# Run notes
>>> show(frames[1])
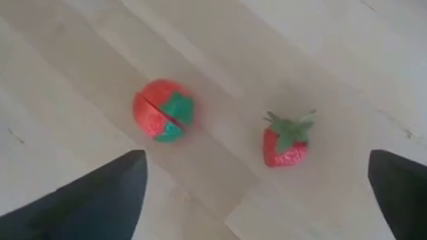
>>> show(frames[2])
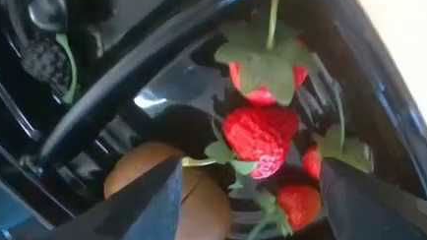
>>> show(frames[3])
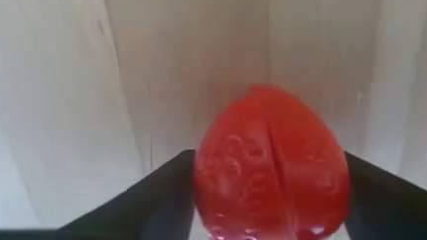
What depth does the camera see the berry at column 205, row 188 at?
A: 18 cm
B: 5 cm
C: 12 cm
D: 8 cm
D: 8 cm
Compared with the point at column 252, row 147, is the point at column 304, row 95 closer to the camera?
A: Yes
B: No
B: No
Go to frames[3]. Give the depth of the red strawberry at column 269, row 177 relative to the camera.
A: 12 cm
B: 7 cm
B: 7 cm
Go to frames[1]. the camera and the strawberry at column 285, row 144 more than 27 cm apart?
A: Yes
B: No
B: No
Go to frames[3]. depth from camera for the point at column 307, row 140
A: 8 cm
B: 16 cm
A: 8 cm
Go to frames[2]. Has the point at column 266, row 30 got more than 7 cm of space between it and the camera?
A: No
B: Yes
B: Yes
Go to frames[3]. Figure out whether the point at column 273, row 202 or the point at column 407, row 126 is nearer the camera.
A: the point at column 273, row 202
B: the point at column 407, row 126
A: the point at column 273, row 202
